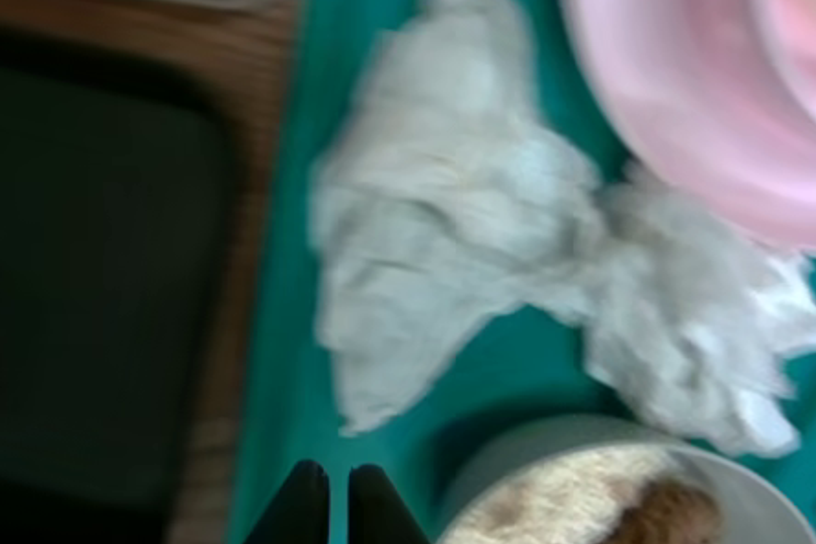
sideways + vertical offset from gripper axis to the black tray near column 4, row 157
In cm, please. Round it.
11 cm to the left, then 2 cm up

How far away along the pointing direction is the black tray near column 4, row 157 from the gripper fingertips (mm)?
127 mm

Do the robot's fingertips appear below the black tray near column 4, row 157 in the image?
yes

